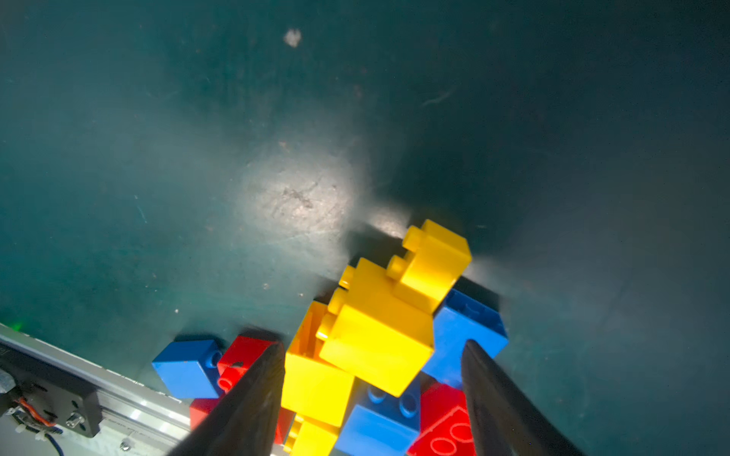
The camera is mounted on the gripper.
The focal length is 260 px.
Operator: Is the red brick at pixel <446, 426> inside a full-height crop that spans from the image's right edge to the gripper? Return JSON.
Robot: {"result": "yes"}
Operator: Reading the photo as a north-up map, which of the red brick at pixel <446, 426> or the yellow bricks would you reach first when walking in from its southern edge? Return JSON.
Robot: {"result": "the red brick"}
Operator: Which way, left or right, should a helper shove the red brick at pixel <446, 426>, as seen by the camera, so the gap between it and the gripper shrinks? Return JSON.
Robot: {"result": "left"}
